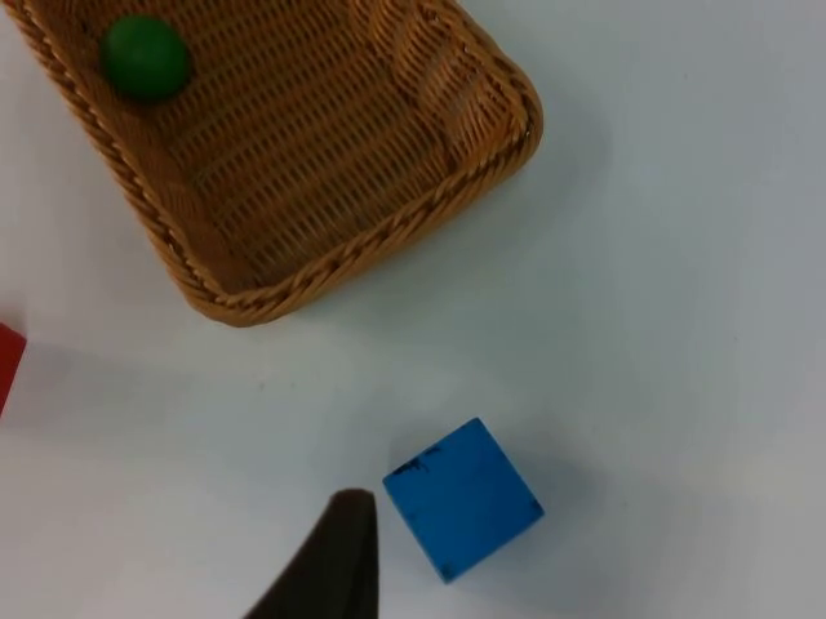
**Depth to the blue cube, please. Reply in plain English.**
32.7cm from the camera.

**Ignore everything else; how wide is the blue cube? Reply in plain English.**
I'd estimate 4.9cm.

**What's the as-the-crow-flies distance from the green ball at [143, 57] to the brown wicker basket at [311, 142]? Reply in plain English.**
Roughly 9.4cm in a straight line.

